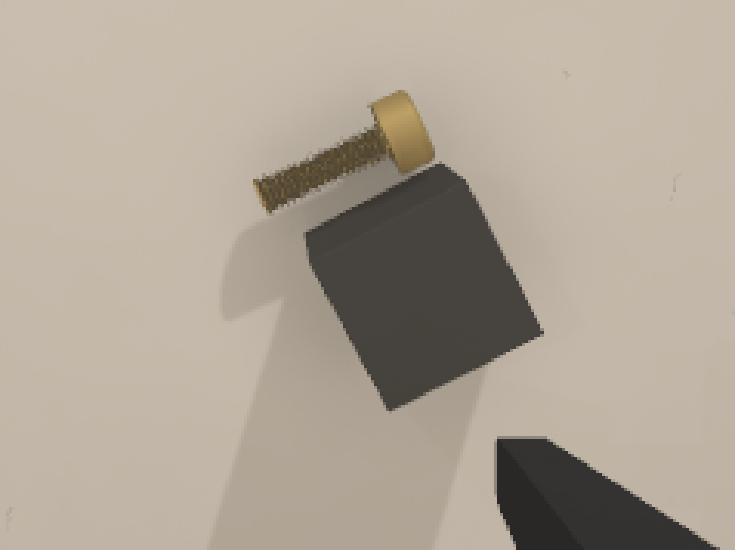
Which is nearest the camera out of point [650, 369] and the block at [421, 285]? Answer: block at [421, 285]
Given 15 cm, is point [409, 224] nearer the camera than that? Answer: no
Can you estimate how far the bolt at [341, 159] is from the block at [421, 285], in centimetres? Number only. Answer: 4.7
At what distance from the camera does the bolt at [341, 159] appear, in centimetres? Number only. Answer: 32.0
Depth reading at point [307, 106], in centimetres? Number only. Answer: 33.2
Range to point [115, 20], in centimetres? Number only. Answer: 32.2
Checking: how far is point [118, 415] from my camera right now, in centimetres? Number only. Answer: 34.7
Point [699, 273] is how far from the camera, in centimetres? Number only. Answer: 35.3
